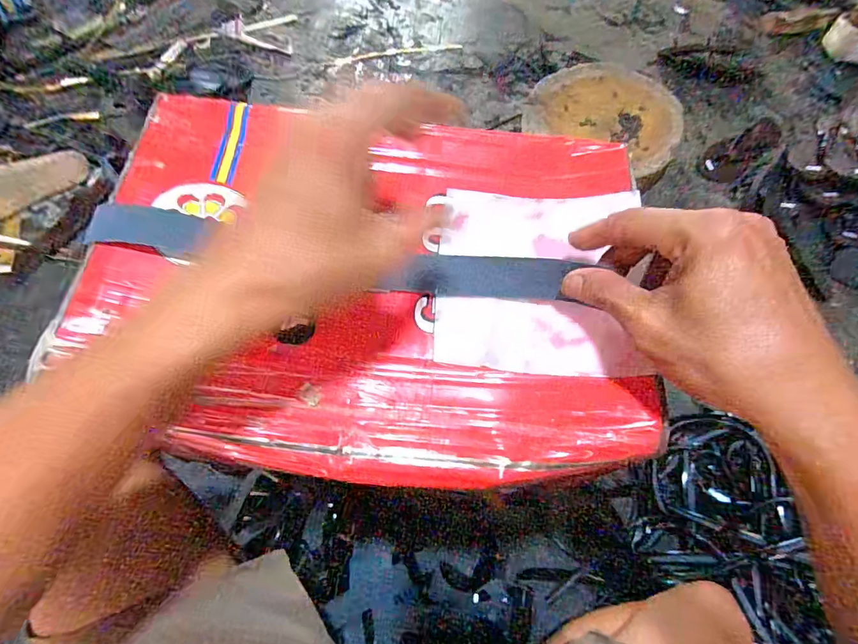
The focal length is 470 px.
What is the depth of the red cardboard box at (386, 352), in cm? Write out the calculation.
Edge pixels: (27, 360), (665, 428)
True size ~ 42.5 cm
Size in the image = sqrt((665 - 27)**2 + (428 - 360)**2) = 642 px
Distance from the camera = focal length * true size / size in the image = 470 * 42.5 / 642 = 31.1 cm
